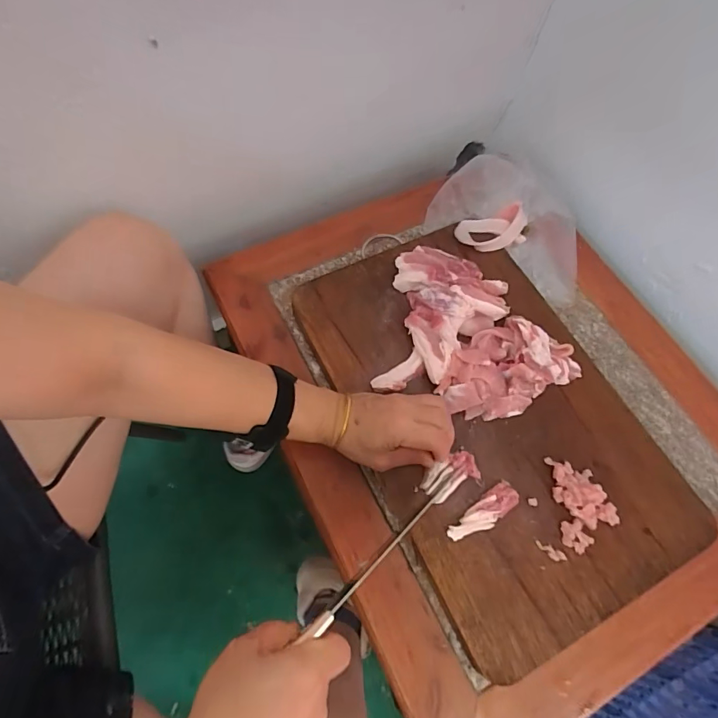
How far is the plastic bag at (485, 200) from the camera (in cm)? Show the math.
Endpoints: (428, 206), (575, 290)
True size ≈ 25.4 cm
Size in the image = sqrt((575 - 428)^2 + (290 - 206)^2) = 169 px
Focal length ≈ 430 px
Distance = focal length * true size / size in the image = 430 * 25.4 / 169 = 64.6 cm
